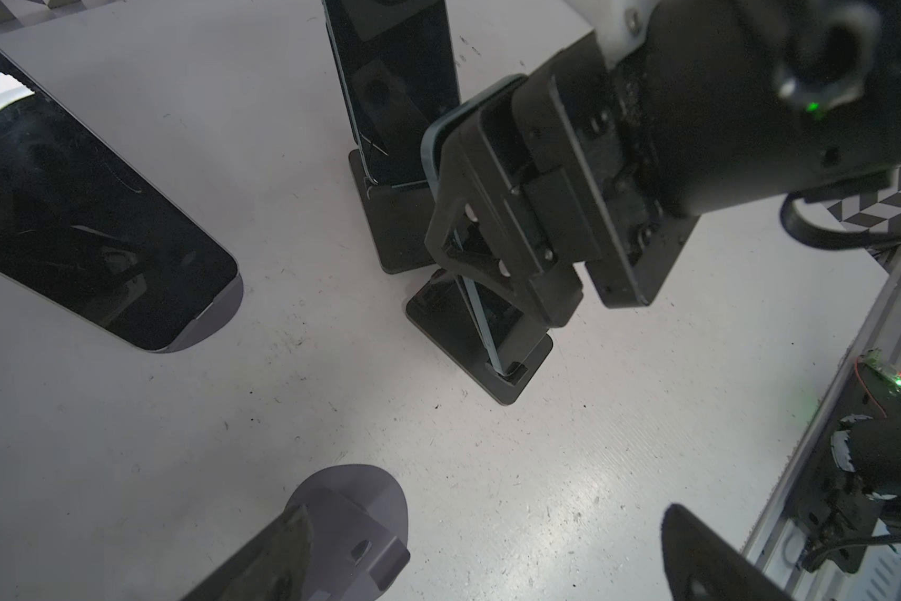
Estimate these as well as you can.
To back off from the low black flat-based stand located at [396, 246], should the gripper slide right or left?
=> right
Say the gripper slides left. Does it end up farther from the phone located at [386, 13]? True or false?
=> False
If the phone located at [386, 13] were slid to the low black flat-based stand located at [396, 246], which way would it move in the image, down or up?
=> down
